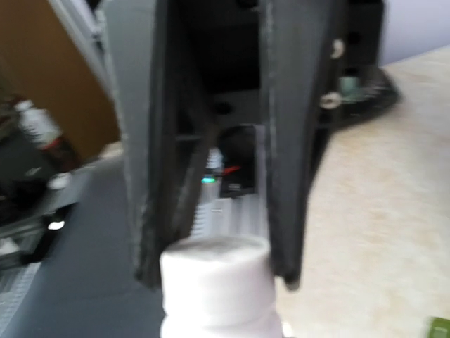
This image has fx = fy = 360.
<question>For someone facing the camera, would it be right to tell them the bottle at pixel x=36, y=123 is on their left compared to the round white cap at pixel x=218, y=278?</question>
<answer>no</answer>
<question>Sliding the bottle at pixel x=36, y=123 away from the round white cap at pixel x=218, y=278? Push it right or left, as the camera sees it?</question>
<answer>left</answer>
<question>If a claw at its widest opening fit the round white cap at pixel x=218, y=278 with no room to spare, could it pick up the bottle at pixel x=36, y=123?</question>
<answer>no</answer>
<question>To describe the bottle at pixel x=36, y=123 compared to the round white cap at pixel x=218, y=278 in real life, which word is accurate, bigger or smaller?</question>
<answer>bigger</answer>
